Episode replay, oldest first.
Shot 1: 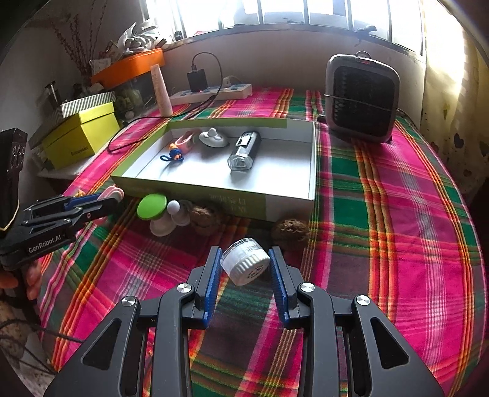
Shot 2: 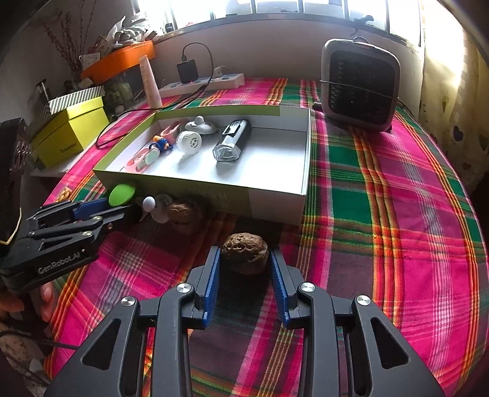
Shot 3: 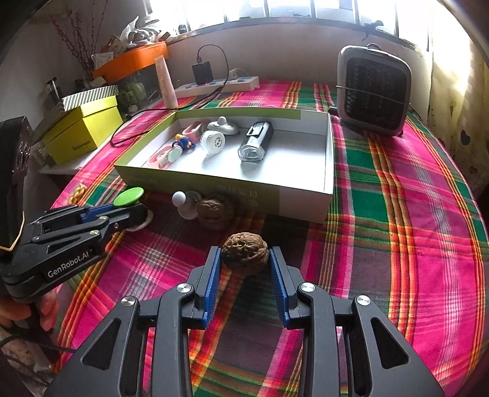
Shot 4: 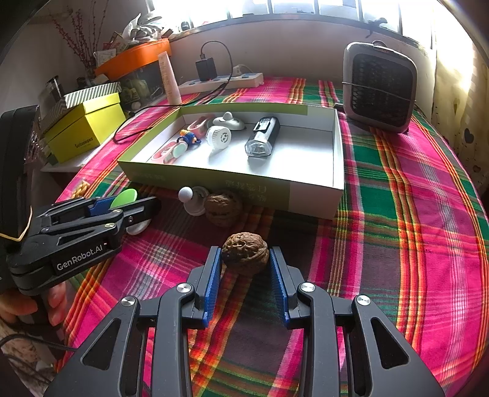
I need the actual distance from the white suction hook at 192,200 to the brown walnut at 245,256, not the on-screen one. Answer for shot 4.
Approximately 7.3 centimeters
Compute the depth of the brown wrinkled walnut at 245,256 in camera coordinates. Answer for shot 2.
Approximately 10.5 centimeters
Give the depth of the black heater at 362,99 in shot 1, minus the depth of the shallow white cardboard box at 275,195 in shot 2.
7.6 centimeters
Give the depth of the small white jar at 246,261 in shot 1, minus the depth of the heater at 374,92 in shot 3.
-7.5 centimeters
